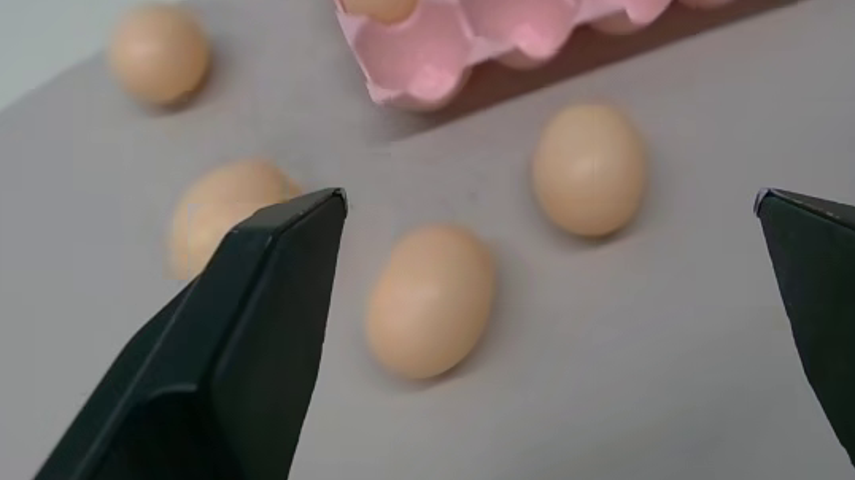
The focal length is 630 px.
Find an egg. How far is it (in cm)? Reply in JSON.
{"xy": [431, 304], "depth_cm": 17.8}
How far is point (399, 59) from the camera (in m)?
0.26
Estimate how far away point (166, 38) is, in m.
0.26
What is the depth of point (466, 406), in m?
0.18
